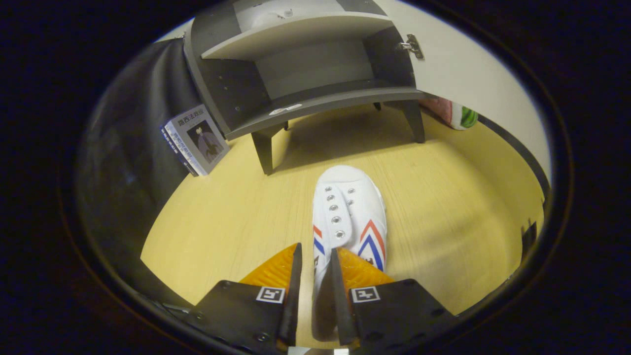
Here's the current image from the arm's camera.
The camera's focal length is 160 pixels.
Of pixel <372, 131> and the wooden floor @ <236, 217>, the shallower in depth is the wooden floor @ <236, 217>.
The grey shoe cabinet @ <305, 73> appears at a camera distance of 0.38 meters.
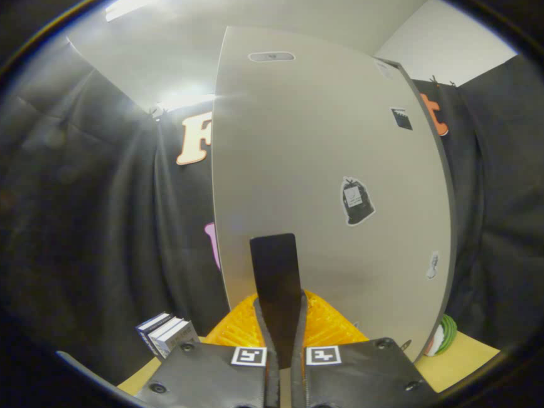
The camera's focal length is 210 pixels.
Of pixel <191, 297> and pixel <120, 227>, the shallower in depth is pixel <120, 227>.
Pixel <381, 343> appears at a camera distance of 0.06 meters.
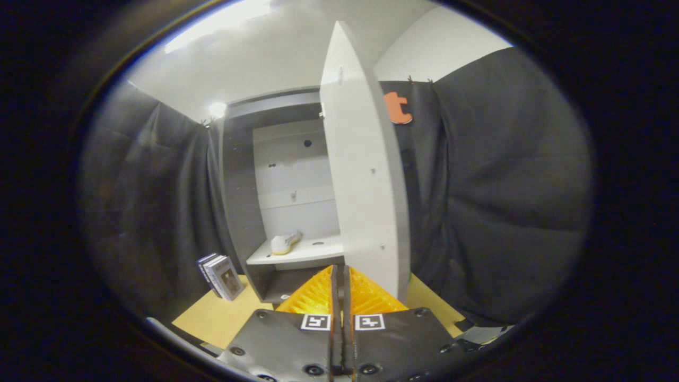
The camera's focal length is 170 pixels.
Of pixel <488, 176> and pixel <253, 243>, the shallower in depth is pixel <253, 243>.
The shoe cabinet @ <238, 185> appears at a camera distance of 0.53 meters.
